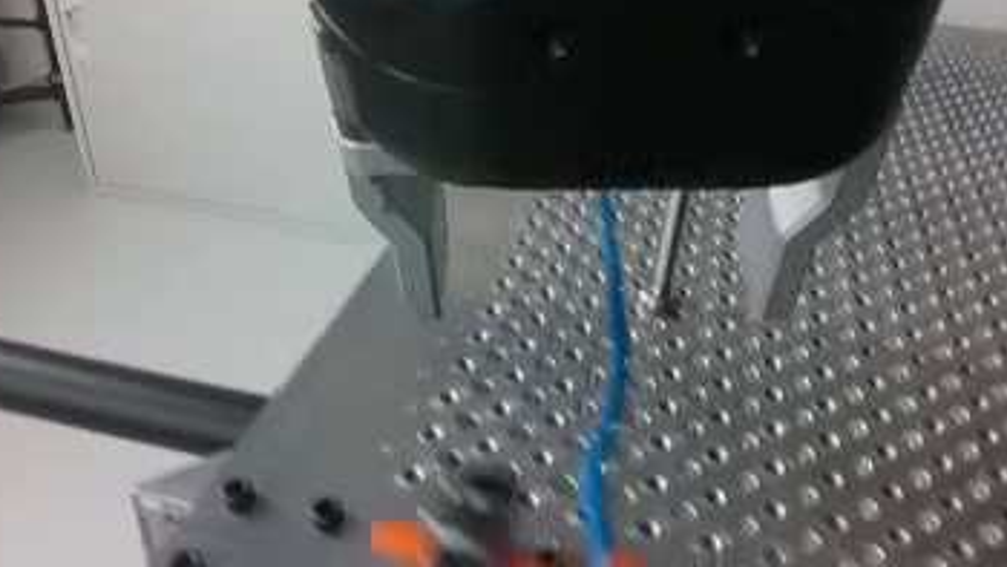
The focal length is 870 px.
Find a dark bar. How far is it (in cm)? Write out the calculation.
Position in the image: (102, 398)
Edge pixels: (73, 424), (88, 359)
Size in the image = sqrt((88 - 73)**2 + (424 - 359)**2) = 67 px
True size ~ 2.7 cm
Distance from the camera = focal length * true size / size in the image = 870 * 2.7 / 67 = 35.1 cm
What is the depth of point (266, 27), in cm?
148.2
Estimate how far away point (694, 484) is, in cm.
30.1
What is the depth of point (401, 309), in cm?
37.5
